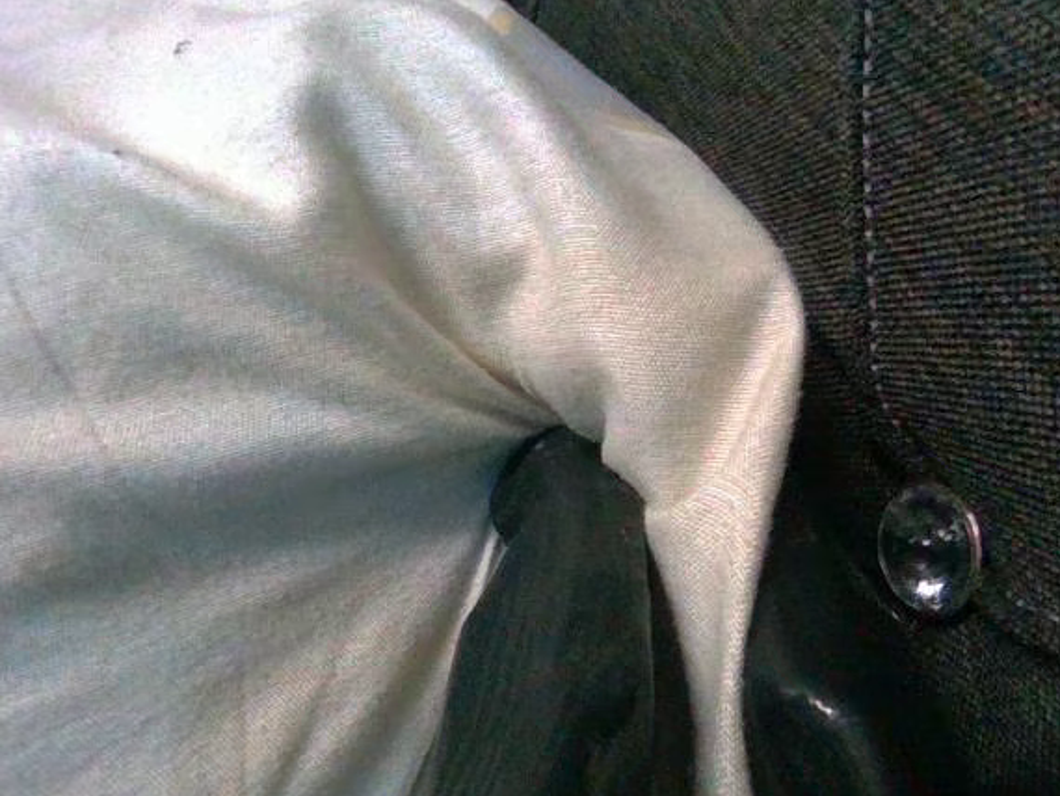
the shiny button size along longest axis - 1.4 cm
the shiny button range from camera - 7.6 cm
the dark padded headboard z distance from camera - 6.2 cm
